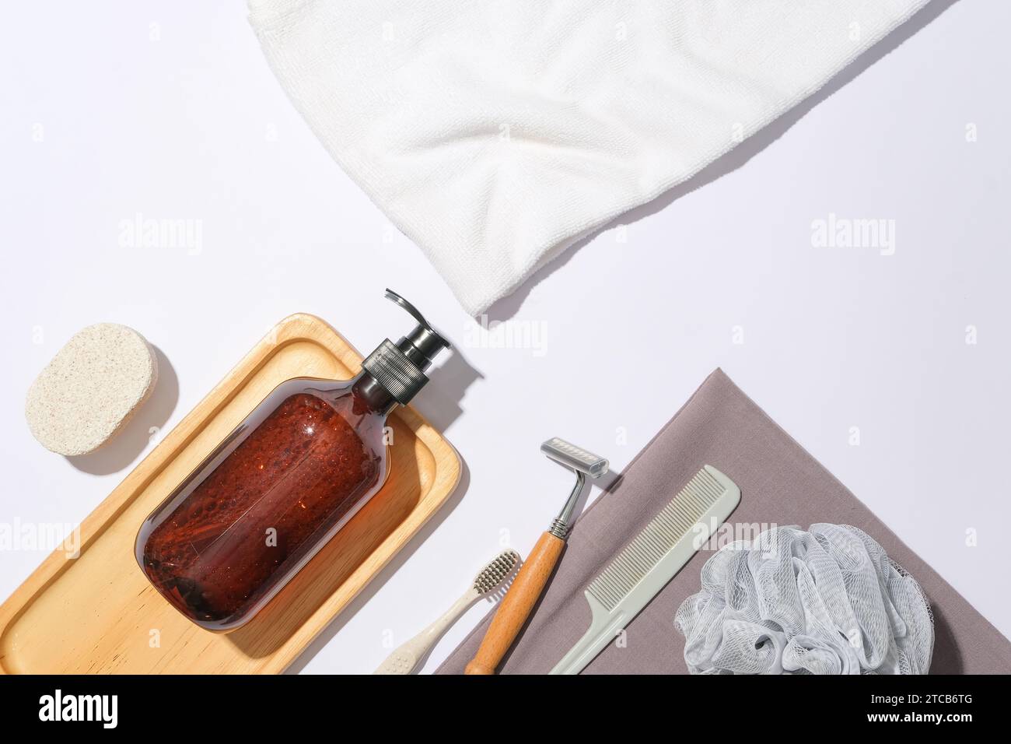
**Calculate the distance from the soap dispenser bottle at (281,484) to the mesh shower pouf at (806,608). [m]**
about 0.260 meters

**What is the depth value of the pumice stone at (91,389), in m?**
about 0.498 meters

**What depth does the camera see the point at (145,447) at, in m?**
about 0.515 meters

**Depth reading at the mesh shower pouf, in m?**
about 0.446 meters

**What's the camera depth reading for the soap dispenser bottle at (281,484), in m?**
about 0.462 meters

